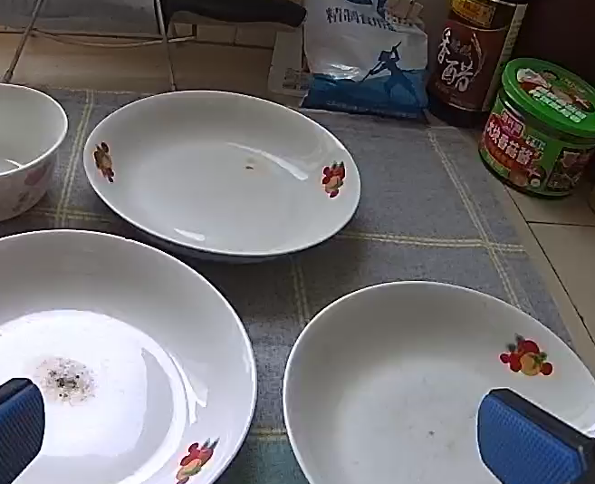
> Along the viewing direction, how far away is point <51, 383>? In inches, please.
12.3 inches
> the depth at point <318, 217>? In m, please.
0.441 meters
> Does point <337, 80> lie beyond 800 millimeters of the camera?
No
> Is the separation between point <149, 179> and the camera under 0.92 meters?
Yes
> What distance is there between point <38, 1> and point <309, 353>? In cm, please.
37.1 centimeters
